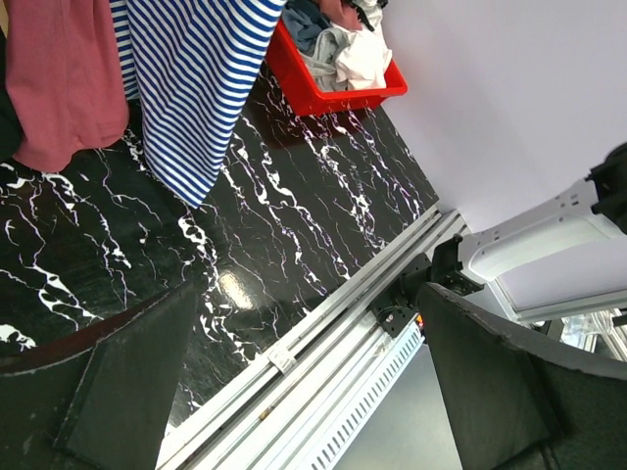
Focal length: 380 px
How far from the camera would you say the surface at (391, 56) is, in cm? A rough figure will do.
80
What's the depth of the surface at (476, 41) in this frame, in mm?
725
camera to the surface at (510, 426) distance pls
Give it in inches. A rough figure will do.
3
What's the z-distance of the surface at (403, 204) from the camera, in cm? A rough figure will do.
78
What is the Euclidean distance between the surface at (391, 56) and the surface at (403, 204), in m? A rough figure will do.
0.32
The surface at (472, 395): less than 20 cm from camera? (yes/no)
Yes
